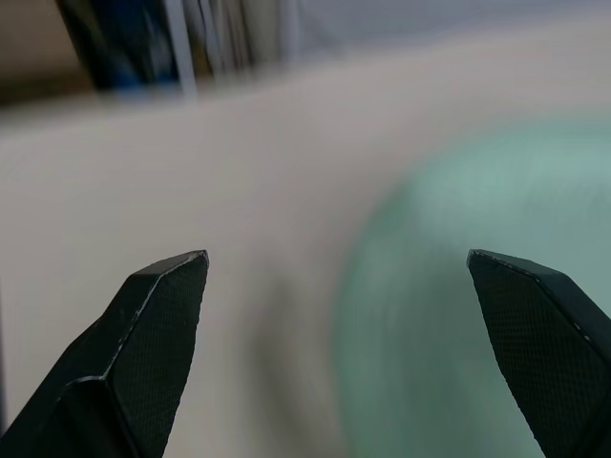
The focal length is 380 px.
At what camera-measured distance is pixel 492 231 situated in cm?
16.3

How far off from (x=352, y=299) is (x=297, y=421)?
0.047 meters

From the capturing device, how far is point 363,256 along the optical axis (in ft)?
0.504

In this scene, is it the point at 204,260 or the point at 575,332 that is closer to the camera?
the point at 575,332

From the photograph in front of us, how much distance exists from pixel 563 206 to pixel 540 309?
12.2cm

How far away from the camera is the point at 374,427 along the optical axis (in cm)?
11.9

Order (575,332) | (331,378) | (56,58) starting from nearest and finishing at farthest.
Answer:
1. (575,332)
2. (331,378)
3. (56,58)

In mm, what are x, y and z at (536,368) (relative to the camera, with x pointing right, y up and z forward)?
(45, -27, 72)

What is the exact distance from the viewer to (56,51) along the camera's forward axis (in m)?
0.870

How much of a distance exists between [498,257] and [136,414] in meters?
0.086

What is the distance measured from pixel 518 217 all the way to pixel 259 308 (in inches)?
4.75

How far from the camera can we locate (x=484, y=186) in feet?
0.577

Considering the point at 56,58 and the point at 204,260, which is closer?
the point at 204,260

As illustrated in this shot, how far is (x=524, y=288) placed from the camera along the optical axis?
0.254ft

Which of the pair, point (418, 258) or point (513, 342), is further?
point (418, 258)

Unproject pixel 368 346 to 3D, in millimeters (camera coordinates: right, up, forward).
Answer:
(22, -42, 133)

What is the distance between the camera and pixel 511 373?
3.15 inches

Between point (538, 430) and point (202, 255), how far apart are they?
8.4cm

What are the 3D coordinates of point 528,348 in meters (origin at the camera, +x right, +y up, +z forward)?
(0.045, -0.024, 0.075)

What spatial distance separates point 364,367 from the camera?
0.130m

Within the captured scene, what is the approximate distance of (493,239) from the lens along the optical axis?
16.0 cm

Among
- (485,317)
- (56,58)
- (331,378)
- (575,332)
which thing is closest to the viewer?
(575,332)

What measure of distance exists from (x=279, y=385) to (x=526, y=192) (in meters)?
0.139
